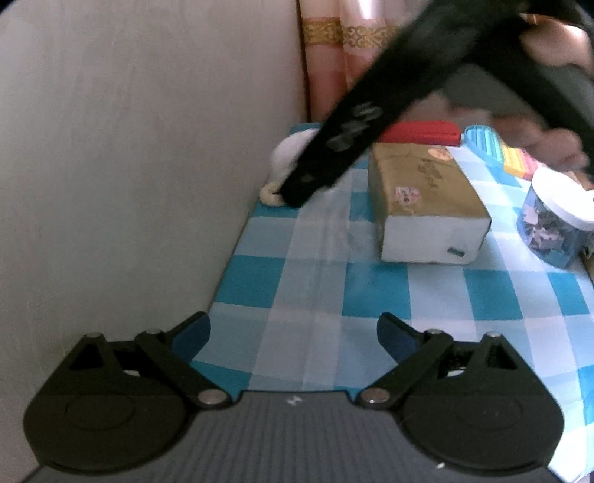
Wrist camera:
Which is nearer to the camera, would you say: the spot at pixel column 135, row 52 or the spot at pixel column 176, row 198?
spot at pixel column 135, row 52

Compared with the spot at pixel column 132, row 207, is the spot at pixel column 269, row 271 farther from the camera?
yes

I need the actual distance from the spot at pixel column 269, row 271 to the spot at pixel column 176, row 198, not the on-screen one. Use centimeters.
10.8

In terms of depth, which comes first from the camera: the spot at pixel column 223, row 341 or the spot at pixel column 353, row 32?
spot at pixel column 223, row 341

